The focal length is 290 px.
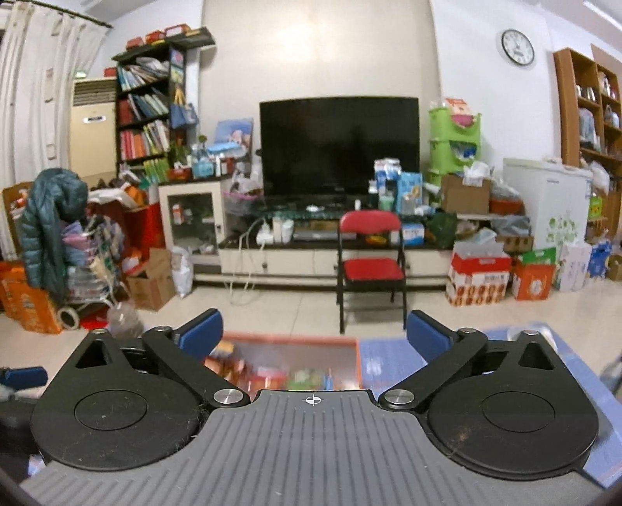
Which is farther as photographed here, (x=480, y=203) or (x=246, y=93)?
(x=246, y=93)

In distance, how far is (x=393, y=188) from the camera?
5.321 feet

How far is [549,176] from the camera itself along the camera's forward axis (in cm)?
133.8

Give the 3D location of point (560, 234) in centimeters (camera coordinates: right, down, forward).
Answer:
(160.5, -6.6, 142.2)

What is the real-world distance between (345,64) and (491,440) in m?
2.30

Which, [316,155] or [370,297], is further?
[316,155]

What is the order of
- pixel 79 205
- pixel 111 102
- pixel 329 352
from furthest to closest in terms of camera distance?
pixel 111 102, pixel 79 205, pixel 329 352

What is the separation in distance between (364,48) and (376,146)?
0.89 metres

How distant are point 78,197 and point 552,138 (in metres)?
3.38

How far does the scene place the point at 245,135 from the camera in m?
2.06

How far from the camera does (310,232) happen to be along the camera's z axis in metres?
1.69

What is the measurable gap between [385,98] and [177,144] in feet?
4.85

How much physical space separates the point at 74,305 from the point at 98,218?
522 mm

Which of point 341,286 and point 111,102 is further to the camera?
point 111,102

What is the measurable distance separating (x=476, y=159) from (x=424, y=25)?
1.19 metres

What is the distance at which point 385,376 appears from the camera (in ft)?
1.57

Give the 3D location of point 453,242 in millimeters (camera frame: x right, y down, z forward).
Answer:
(752, -11, 1495)

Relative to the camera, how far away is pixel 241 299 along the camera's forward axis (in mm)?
1611

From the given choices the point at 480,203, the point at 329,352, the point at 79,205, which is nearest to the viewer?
the point at 329,352

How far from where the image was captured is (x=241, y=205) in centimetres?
173.5

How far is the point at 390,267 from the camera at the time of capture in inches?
53.27

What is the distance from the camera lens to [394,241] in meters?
1.61

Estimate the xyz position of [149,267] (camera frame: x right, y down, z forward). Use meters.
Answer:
(-0.945, 0.131, 1.425)
